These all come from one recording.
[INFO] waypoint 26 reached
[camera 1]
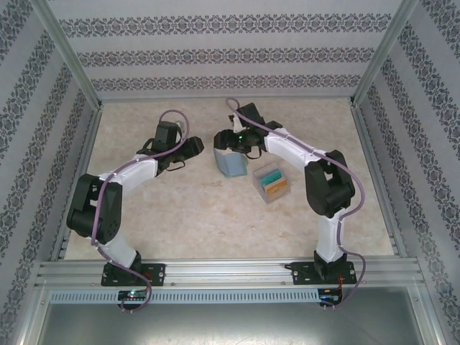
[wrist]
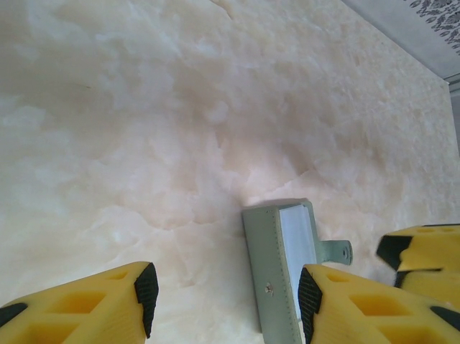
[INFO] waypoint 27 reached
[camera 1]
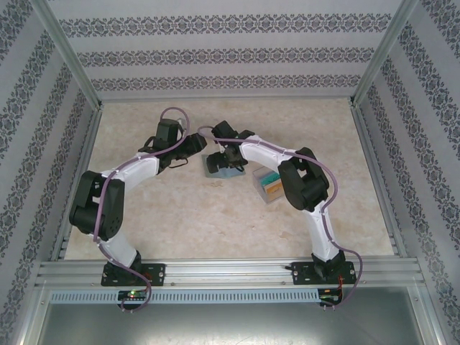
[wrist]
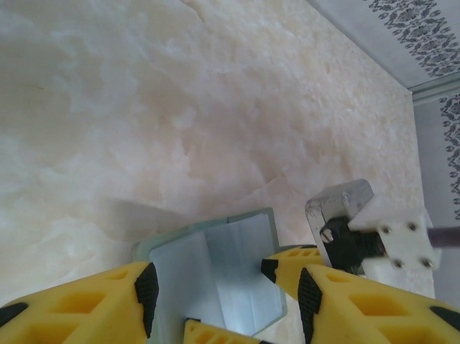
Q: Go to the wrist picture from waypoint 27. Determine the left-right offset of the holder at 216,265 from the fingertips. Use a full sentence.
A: The left-right offset of the holder at 216,265 with respect to the end effector is 0.9 cm left.
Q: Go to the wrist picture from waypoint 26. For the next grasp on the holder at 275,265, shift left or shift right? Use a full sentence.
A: Measured against the claw, the holder at 275,265 lies right.
